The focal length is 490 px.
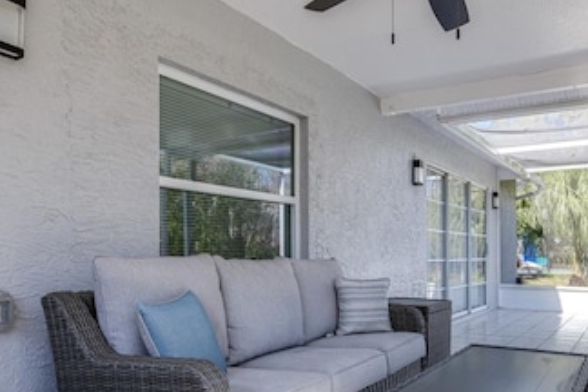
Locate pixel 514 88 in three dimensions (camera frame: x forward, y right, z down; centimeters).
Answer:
(462, 214, -103)

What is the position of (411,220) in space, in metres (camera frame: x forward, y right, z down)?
(5.95, 1.47, 0.31)

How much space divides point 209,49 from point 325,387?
235 cm

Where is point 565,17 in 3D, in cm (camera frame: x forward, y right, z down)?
(349, 199, -130)

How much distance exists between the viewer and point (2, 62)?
257 cm

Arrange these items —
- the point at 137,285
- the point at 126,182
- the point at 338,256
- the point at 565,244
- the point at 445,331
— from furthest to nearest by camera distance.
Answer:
the point at 565,244 > the point at 338,256 > the point at 445,331 > the point at 126,182 > the point at 137,285

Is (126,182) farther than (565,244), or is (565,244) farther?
(565,244)

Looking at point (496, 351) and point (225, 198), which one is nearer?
point (496, 351)

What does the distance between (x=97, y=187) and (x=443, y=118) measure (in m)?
4.27

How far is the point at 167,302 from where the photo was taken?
7.87ft

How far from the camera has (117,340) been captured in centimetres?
227

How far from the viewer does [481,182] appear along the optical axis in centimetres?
856

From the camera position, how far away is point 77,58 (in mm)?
2841

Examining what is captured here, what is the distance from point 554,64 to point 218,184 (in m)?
3.13

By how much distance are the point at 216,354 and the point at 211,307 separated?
35 centimetres

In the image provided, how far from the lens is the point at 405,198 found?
230 inches

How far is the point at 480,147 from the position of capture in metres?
7.34

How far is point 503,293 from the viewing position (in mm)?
8991

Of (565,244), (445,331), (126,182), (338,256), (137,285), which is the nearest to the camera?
(137,285)

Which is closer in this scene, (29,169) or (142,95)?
(29,169)

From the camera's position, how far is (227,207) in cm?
373

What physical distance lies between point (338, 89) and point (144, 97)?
7.09 ft

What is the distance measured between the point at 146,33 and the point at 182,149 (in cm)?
70
